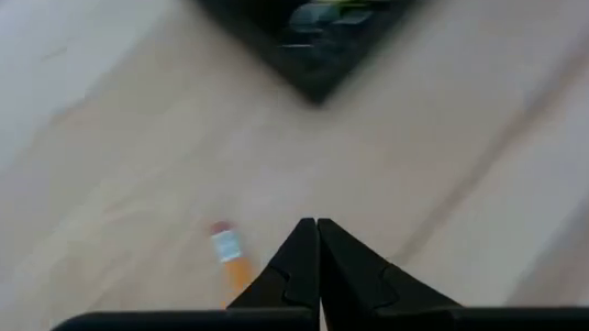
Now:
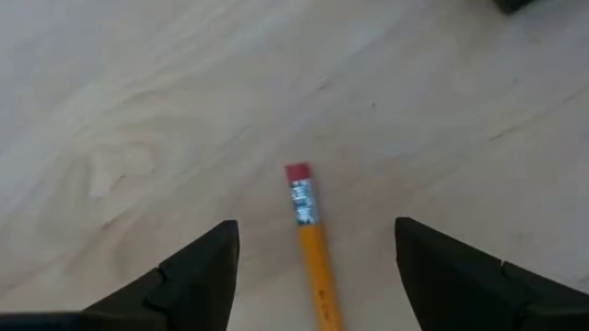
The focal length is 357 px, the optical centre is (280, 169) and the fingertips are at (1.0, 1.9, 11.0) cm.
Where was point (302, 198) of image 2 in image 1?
[229, 242]
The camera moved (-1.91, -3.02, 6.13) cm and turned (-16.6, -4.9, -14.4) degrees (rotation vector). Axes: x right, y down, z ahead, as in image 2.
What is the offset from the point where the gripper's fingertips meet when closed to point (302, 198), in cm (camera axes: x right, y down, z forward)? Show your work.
Match in image 1: (229, 242)
Lens distortion: small
Without the rotation = (229, 242) rotated by (16.6, 4.9, 14.4) degrees = (257, 127)
Shift in y = 127 - 198 = -71 px
Pixels from centre = 127 - 169 = -42 px
Depth = (focal length * move down - pixels from centre * move ahead) / shift = (357 * (-3.02) - (-42) * 6.13) / (-71) = (-1078.14 - (-257.46)) / (-71) = -820.68 / (-71) = 11.6 cm
Right of the camera = (x - centre x) * depth / focal length = (302 - 280) * 11.6 / 357 = 0.7 cm
Down from the camera = (y - centre y) * depth / focal length = (198 - 169) * 11.6 / 357 = 0.9 cm
Offset = (right, down, depth) - fingertips = (0.7, 0.9, 11.6) - (1.0, 1.9, 11.0) = (-0.3, -1.0, 0.6) cm
Would closing now pinch that exact spot? maybe
